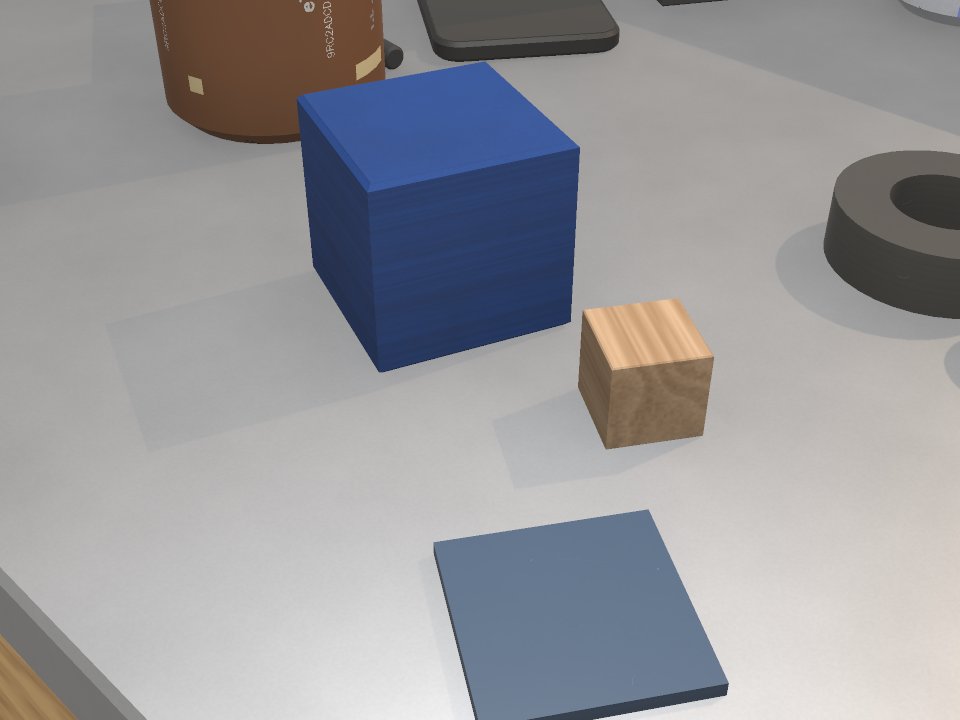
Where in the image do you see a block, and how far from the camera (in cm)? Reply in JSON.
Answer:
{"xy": [439, 211], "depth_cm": 29.2}

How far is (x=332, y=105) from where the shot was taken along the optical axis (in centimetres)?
31.5

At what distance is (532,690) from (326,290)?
0.15 metres

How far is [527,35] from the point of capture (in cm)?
47.3

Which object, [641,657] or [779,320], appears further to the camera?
[779,320]

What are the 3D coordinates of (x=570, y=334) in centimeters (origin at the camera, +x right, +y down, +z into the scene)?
(2.4, -0.7, 32.8)

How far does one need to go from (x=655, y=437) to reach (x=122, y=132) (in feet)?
0.77

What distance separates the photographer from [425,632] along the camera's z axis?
24.6cm

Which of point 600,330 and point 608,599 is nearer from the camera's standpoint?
point 608,599

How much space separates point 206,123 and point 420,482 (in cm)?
18.7

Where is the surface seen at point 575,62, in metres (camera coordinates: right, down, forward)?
(0.037, -0.115, 0.472)

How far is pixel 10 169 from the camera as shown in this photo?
0.40 metres

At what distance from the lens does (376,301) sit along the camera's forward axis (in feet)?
0.98

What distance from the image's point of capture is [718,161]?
407 mm

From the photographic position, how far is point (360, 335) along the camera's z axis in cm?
32.1

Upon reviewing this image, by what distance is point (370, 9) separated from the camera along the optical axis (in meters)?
0.41

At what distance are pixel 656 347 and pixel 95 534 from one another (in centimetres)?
13.3

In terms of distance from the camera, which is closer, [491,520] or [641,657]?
[641,657]
